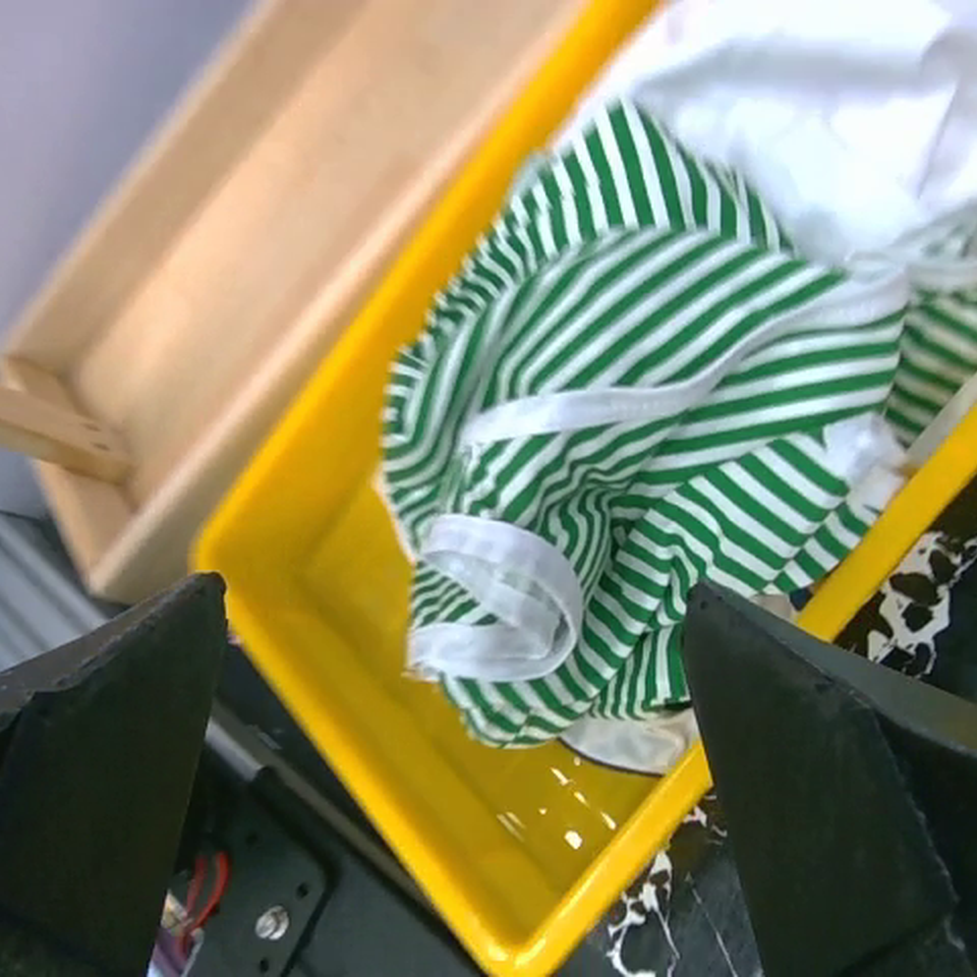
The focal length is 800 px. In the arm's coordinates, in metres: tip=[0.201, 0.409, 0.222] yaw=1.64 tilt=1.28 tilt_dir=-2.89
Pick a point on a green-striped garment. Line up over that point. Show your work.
Green-striped garment: pixel (640, 401)
Spot straight below the gripper: (719, 700)
Gap right in the picture ≈ 0.014 m (as if seen from straight overhead; perspective puts the point's pixel left of the landing spot)
Gap up in the picture ≈ 0.075 m
Picture right, in the arm's axes = (cos(yaw), sin(yaw)) = (cos(1.64), sin(1.64)) = (-0.069, 0.998)
Picture up, in the arm's axes = (-sin(yaw), cos(yaw)) = (-0.998, -0.069)
Move = gap right × picture right + gap up × picture up = 0.014 × (-0.069, 0.998) + 0.075 × (-0.998, -0.069) = (-0.076, 0.009) m
Target = tip + move = (0.201, 0.409) + (-0.076, 0.009) = (0.125, 0.418) m
Distance to move = √((-0.076)² + 0.009²) = 0.077 m
Lined up to begin with (within 0.02 m)? 0.077 ≥ 0.02, so no
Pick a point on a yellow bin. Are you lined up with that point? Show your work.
Yellow bin: pixel (522, 843)
Spot straight below the gripper: (719, 700)
Gap right in the picture ≈ -0.085 m
Gap up in the picture ≈ -0.053 m
Picture right, in the arm's axes = (cos(yaw), sin(yaw)) = (cos(1.64), sin(1.64)) = (-0.069, 0.998)
Picture up, in the arm's axes = (-sin(yaw), cos(yaw)) = (-0.998, -0.069)
Move = gap right × picture right + gap up × picture up = -0.085 × (-0.069, 0.998) + (-0.053) × (-0.998, -0.069) = (0.059, -0.081) m
Target = tip + move = (0.201, 0.409) + (0.059, -0.081) = (0.260, 0.328) m
Distance to move = √(0.059² + (-0.081)²) = 0.100 m
Lined up (within 0.02 m)? 0.100 ≥ 0.02, so no
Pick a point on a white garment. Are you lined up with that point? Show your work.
White garment: pixel (870, 117)
Spot straight below the gripper: (719, 700)
Gap right in the picture ≈ 0.091 m
Gap up in the picture ≈ 0.175 m
Picture right, in the arm's axes = (cos(yaw), sin(yaw)) = (cos(1.64), sin(1.64)) = (-0.069, 0.998)
Picture up, in the arm's axes = (-sin(yaw), cos(yaw)) = (-0.998, -0.069)
Move = gap right × picture right + gap up × picture up = 0.091 × (-0.069, 0.998) + 0.175 × (-0.998, -0.069) = (-0.181, 0.079) m
Target = tip + move = (0.201, 0.409) + (-0.181, 0.079) = (0.020, 0.488) m
Distance to move = √((-0.181)² + 0.079²) = 0.197 m
Lined up (within 0.02 m)? 0.197 ≥ 0.02, so no
